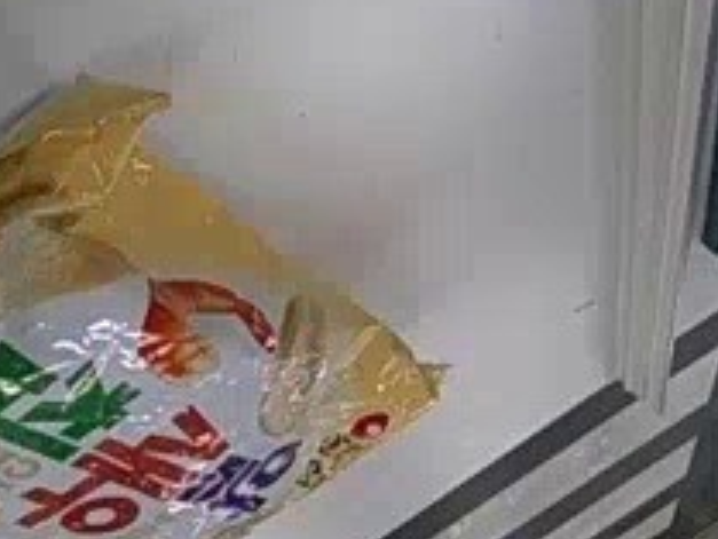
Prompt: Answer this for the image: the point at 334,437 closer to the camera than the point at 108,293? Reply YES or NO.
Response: NO

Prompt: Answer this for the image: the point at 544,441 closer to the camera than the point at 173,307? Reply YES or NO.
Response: NO

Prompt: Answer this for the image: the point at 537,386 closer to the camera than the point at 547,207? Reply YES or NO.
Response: NO

